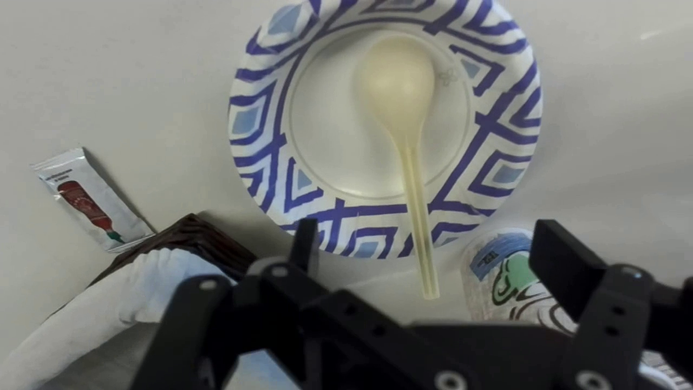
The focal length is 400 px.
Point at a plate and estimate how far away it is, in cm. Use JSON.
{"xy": [316, 161], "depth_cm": 23.4}
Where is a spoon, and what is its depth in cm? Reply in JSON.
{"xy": [398, 72], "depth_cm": 20.0}
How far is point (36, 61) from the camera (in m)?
0.202
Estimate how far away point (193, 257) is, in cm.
20.7
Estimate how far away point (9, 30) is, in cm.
19.3
